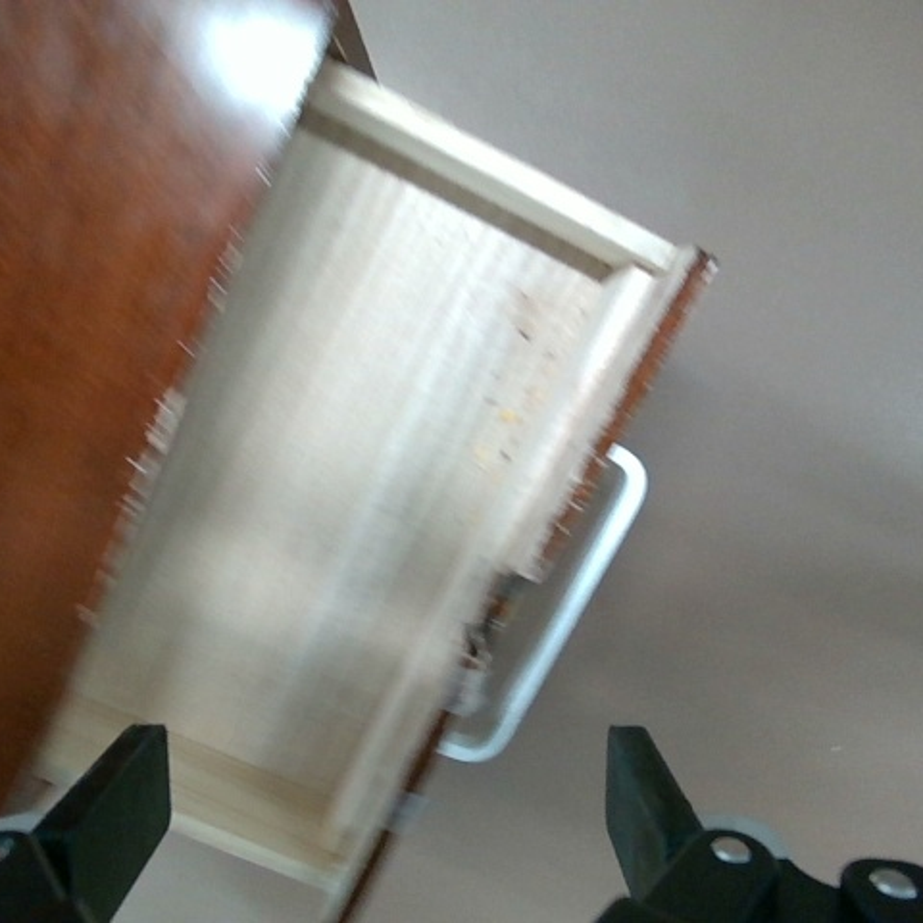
For alignment with the pale tray @ 352,556, the direction of travel is left.
The axial distance from the jaws to the pale tray @ 352,556 is 200mm.
